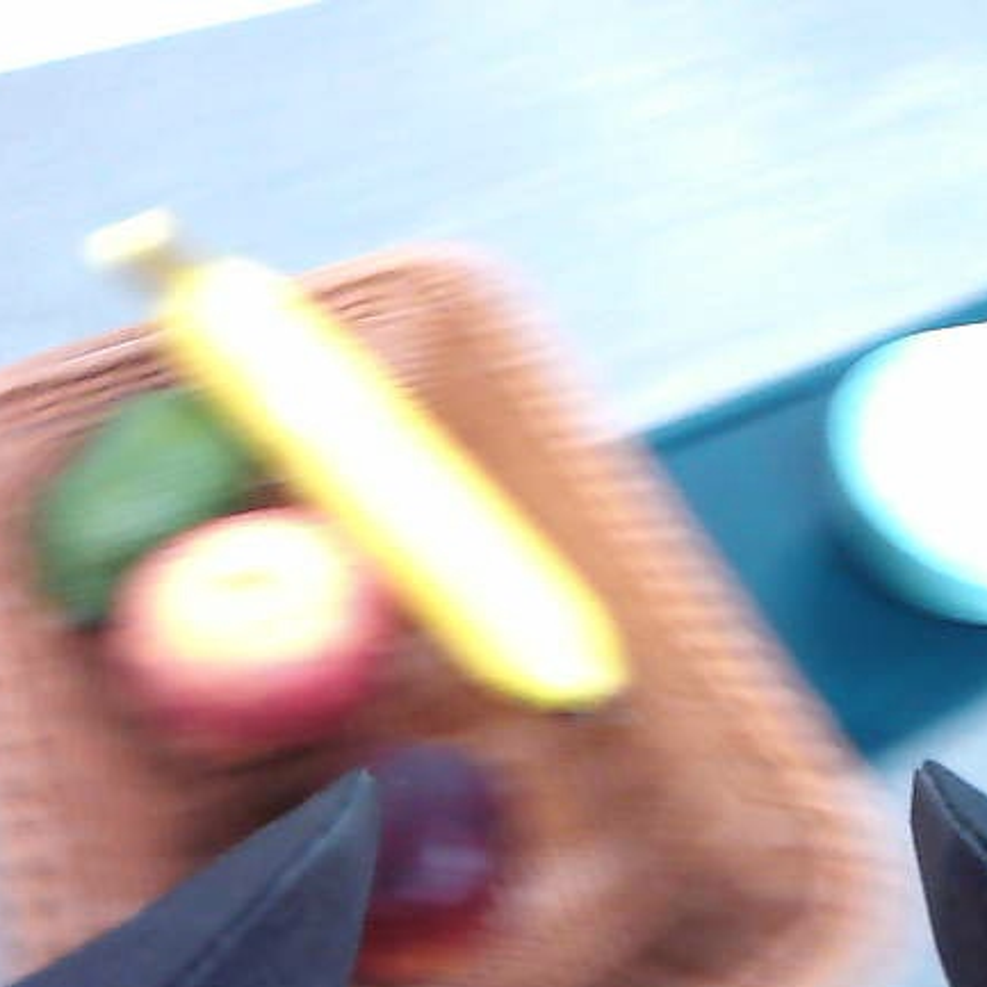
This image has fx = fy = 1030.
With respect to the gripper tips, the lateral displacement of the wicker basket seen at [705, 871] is 16 mm to the right.
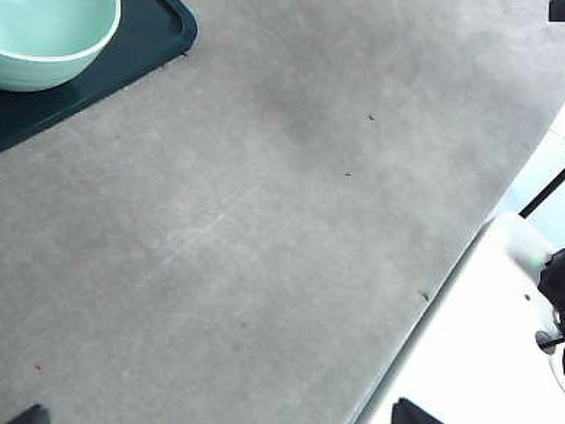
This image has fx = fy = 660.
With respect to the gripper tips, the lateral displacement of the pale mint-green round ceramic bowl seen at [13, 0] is 134 mm to the left.
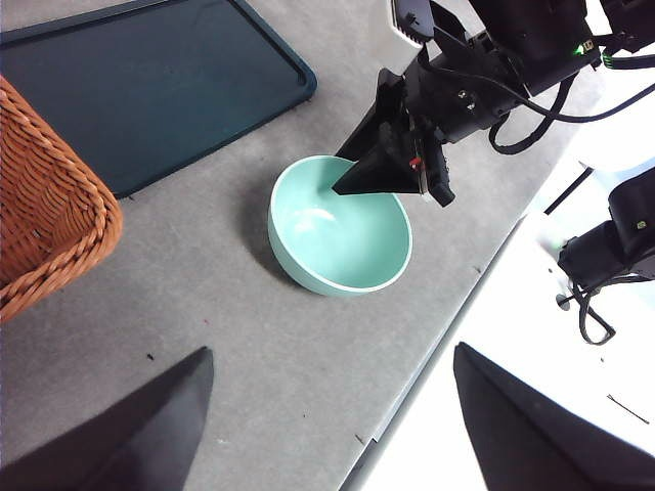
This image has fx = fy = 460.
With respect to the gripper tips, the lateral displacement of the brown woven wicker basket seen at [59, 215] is 170 mm to the left.
